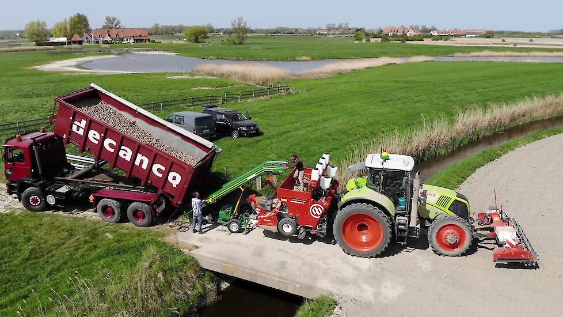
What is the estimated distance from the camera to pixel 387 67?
211ft

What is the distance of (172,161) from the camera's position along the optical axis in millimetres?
13023

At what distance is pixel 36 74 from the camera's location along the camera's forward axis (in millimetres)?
57875

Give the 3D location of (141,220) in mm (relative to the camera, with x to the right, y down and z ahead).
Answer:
(-4791, 2115, 13555)

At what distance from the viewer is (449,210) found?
1177 centimetres

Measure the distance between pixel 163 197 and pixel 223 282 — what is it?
3.99 meters

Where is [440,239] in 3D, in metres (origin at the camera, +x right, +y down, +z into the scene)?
(4.52, 2.31, 11.30)

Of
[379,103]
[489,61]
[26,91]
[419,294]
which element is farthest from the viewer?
[489,61]

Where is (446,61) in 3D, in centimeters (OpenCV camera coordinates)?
(2893, -1702, 6956)

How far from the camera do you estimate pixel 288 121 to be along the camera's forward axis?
2817 centimetres

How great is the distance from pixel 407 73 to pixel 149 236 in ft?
162

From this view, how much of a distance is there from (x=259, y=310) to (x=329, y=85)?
1496 inches

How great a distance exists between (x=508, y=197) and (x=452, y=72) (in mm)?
42866

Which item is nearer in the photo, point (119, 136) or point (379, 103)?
point (119, 136)

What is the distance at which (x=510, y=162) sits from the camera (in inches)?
810

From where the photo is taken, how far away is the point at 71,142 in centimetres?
1426

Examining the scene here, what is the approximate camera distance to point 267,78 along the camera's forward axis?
164 ft

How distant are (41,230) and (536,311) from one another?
47.5 feet

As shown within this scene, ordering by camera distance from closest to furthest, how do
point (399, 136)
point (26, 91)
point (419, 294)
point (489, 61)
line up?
point (419, 294), point (399, 136), point (26, 91), point (489, 61)

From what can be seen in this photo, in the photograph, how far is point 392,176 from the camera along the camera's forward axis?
11.3 meters

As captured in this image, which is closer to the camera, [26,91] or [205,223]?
[205,223]

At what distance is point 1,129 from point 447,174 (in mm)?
26399
